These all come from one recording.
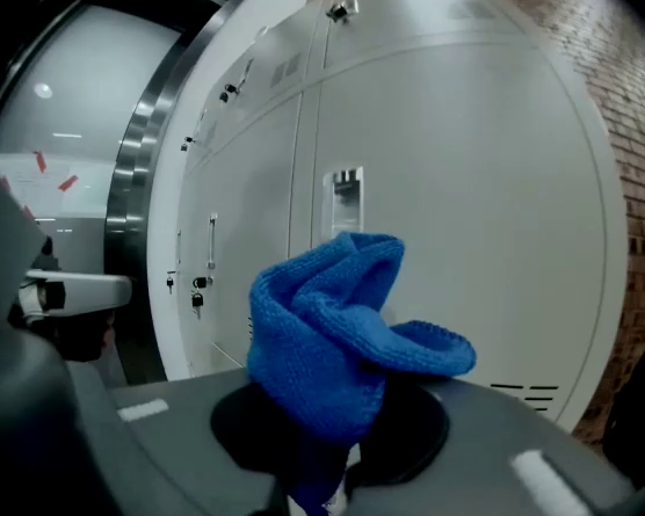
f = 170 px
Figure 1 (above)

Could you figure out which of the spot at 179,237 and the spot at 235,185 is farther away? spot at 179,237
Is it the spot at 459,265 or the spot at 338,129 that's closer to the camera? spot at 459,265
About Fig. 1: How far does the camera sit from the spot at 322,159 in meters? 0.169
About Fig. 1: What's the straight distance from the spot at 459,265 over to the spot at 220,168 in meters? 0.417
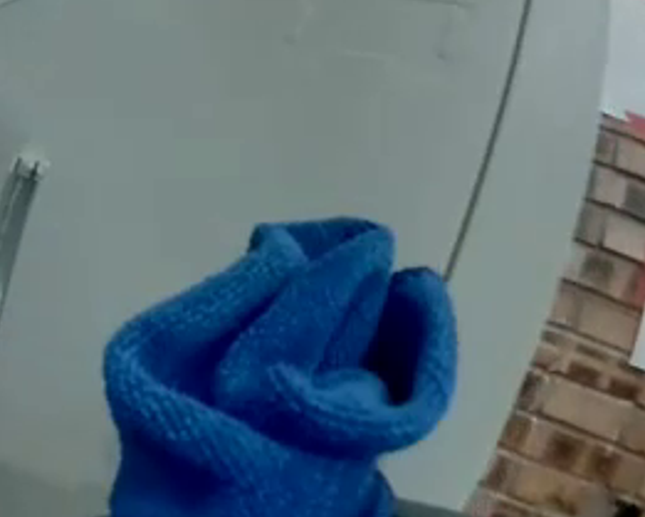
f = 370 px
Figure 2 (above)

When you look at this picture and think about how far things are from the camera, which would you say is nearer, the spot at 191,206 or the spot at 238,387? spot at 238,387
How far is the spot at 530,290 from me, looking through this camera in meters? 0.098
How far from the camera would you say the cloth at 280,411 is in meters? 0.052
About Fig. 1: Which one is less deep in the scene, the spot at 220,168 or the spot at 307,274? spot at 307,274
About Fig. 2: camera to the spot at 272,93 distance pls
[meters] 0.137
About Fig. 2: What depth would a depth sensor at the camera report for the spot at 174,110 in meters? 0.150
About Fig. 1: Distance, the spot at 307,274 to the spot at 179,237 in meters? 0.632
